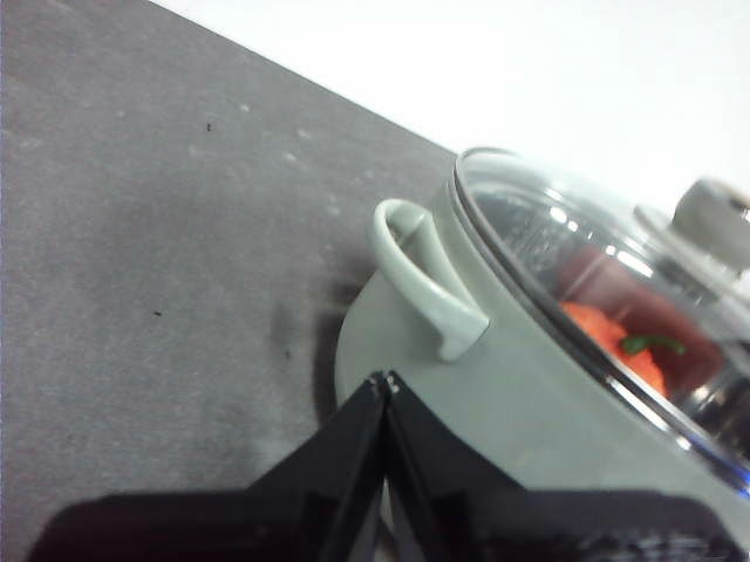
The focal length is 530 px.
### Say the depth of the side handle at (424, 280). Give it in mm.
approx. 188 millimeters

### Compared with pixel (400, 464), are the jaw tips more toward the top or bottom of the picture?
top

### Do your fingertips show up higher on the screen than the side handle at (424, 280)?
no

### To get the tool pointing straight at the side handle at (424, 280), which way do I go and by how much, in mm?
14 millimeters to the right and 6 millimeters up

